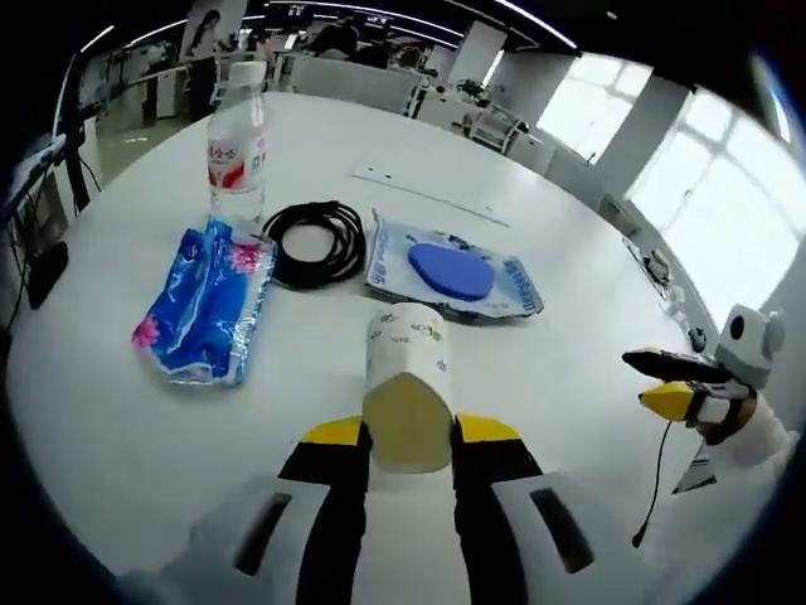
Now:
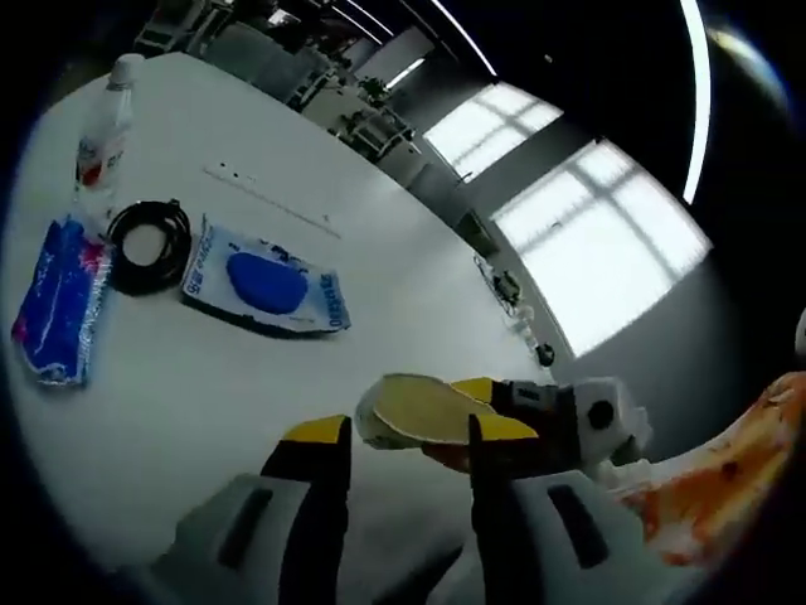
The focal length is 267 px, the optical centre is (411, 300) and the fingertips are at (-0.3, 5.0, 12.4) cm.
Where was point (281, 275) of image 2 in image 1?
[465, 263]
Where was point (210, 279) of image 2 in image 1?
[394, 270]
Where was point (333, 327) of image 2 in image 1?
[527, 311]
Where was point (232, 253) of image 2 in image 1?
[411, 245]
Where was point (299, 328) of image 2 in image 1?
[495, 313]
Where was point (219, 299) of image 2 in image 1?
[408, 288]
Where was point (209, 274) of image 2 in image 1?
[392, 265]
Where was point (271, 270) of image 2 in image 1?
[455, 259]
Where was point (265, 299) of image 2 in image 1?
[455, 287]
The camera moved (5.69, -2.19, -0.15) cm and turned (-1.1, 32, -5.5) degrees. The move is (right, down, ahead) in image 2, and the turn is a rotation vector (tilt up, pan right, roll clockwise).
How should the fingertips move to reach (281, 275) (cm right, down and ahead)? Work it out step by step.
Match in image 1: (465, 263)
Lens distortion: too large to triangulate
Depth by eye ≈ 30.5 cm
Right of the camera ≈ -16.2 cm
Down from the camera ≈ -3.1 cm
Offset = (right, down, depth) − fingertips = (-16.2, -3.1, 30.5) − (-0.3, 5.0, 12.4) = (-15.9, -8.1, 18.1) cm
Would the fingertips close on that exact spot? no
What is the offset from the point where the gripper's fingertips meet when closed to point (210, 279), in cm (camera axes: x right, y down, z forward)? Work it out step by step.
Match in image 1: (394, 270)
Lens distortion: too large to triangulate
Depth by eye ≈ 22.2 cm
Right of the camera ≈ -21.1 cm
Down from the camera ≈ -2.2 cm
Offset = (right, down, depth) − fingertips = (-21.1, -2.2, 22.2) − (-0.3, 5.0, 12.4) = (-20.8, -7.2, 9.8) cm
Would the fingertips close on that exact spot? no
